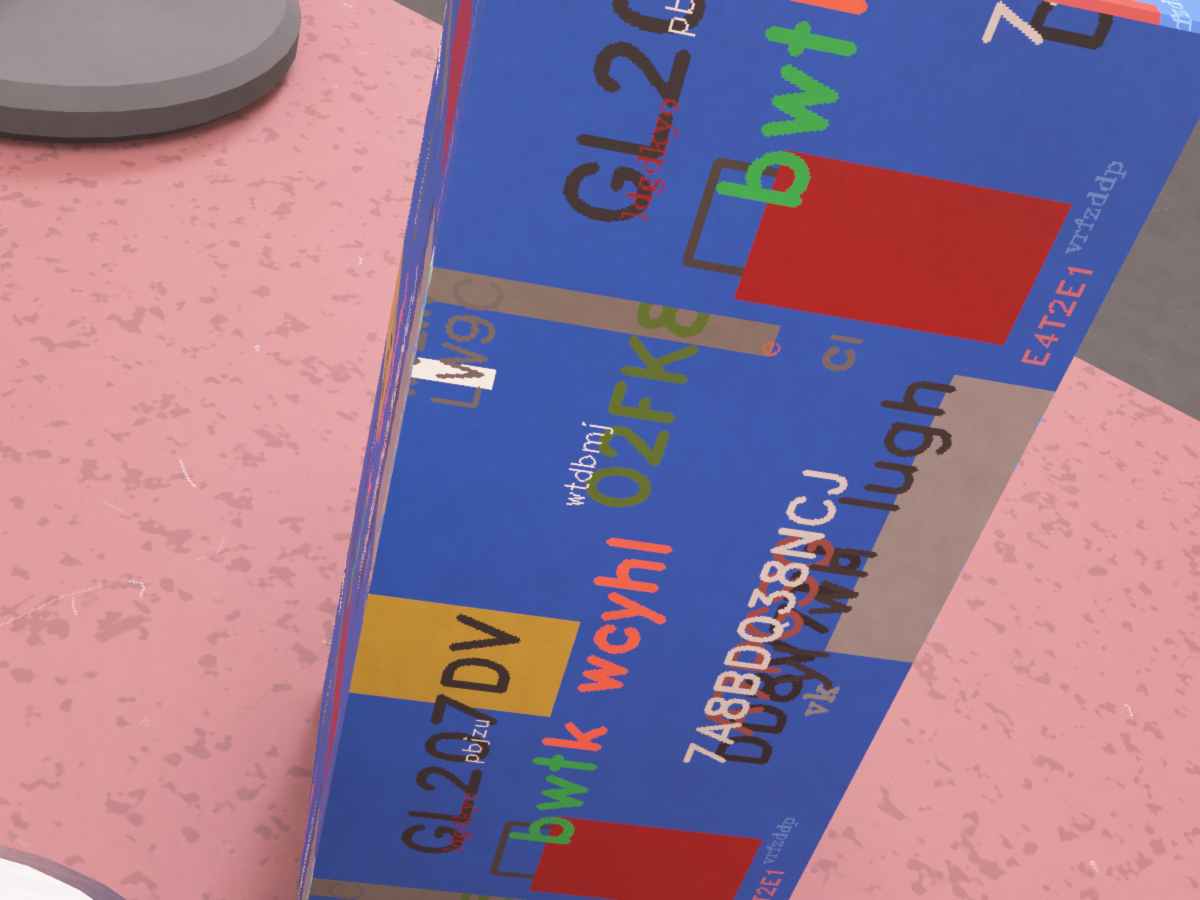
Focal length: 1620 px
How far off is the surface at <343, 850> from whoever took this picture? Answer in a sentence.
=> The range from the camera to the surface at <343, 850> is 9.0 inches.
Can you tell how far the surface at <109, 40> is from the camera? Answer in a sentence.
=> The surface at <109, 40> is at a depth of 18.1 inches.
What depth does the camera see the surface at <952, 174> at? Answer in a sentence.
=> The surface at <952, 174> lies at roughly 6.3 inches from the camera.
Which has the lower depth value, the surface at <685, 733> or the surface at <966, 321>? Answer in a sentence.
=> Measured from the camera, the closer of the surface at <685, 733> and the surface at <966, 321> is the surface at <966, 321>.
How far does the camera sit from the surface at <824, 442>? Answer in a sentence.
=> In camera coordinates, the surface at <824, 442> has a depth of 7.2 inches.
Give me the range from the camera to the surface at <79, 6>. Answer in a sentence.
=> Looking through the camera, the surface at <79, 6> is about 18.5 inches away.
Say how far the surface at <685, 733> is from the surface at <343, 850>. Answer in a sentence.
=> The surface at <685, 733> and the surface at <343, 850> sit about 2.1 inches from each other.
